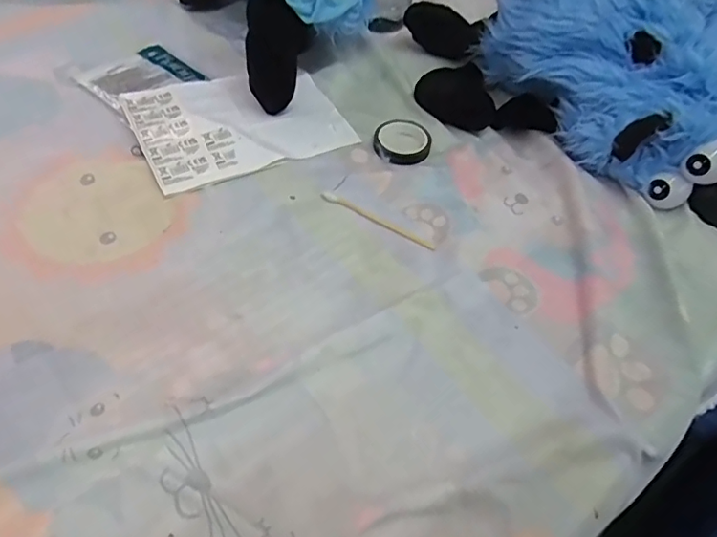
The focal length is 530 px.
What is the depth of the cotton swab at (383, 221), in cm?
39.8
